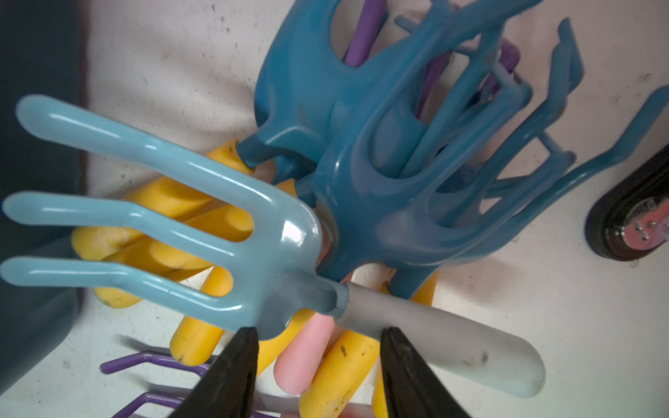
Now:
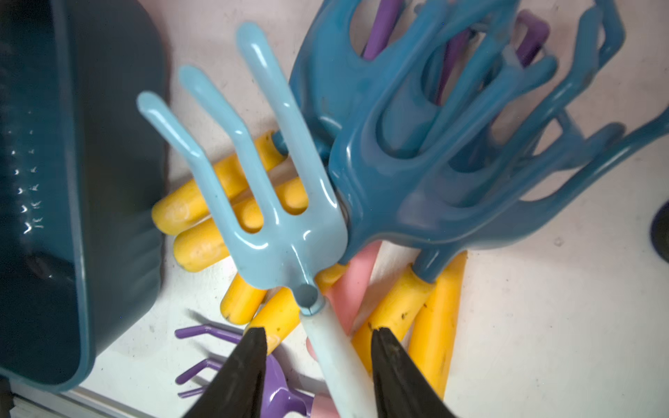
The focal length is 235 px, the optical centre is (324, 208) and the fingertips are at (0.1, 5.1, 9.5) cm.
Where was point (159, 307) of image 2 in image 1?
[76, 335]
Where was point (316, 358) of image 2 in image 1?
[280, 381]
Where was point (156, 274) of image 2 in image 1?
[72, 296]
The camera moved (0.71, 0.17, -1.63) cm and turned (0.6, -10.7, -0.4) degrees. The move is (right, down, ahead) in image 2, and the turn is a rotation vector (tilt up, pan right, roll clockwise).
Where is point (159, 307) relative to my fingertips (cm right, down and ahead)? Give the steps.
Same point in image 1: (76, 335)
Lens distortion: small, but non-square pixels can throw off triangulation
Estimated depth ≈ 20.1 cm
Right of the camera ≈ -14.2 cm
Down from the camera ≈ 7.9 cm
From the fingertips = (right, down, depth) - fingertips = (-14.2, 7.9, 20.1) - (0.1, 5.1, 9.5) = (-14.3, 2.8, 10.6) cm
Between the fingers? no
